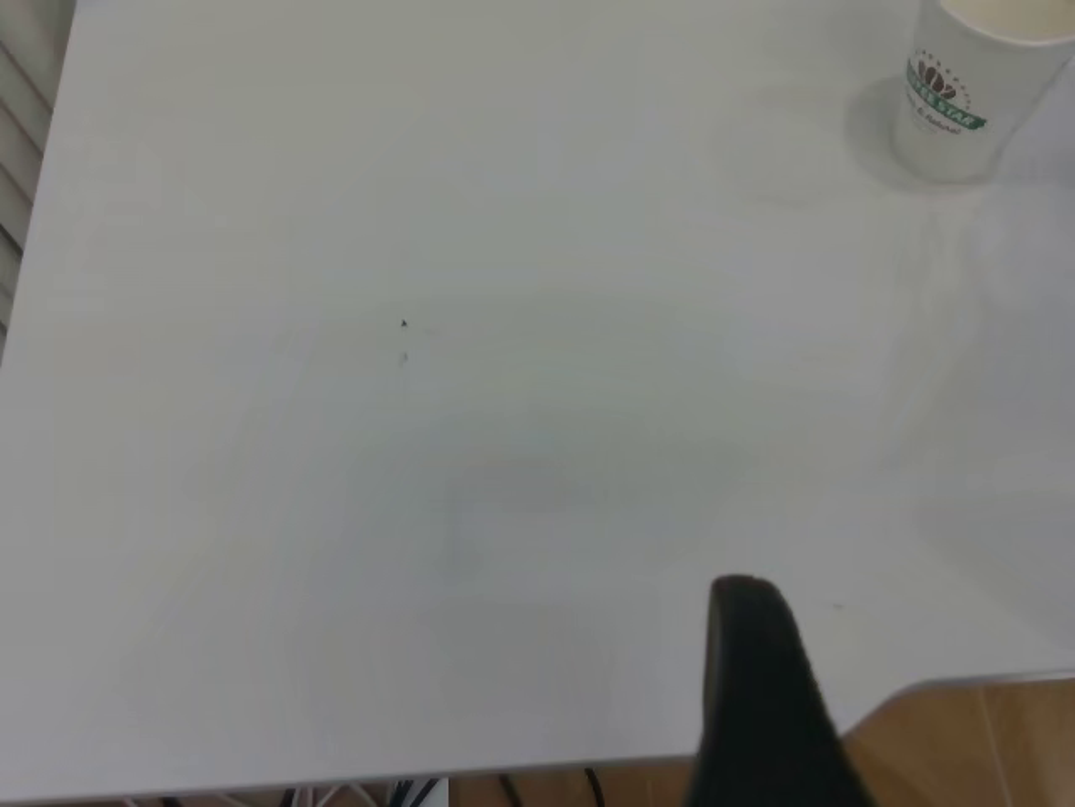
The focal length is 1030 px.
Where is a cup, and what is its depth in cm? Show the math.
Location: (976, 83)
Edge pixels: (903, 82), (1030, 112)
Apparent size = √((1030 − 903)² + (112 − 82)²) = 130 px
Real size ≈ 6.5 cm
Depth = focal length × real size ÷ apparent size = 1030 × 6.5 ÷ 130 = 51.5 cm
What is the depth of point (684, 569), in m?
0.498
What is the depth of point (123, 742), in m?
0.475
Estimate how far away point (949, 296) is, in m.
0.555
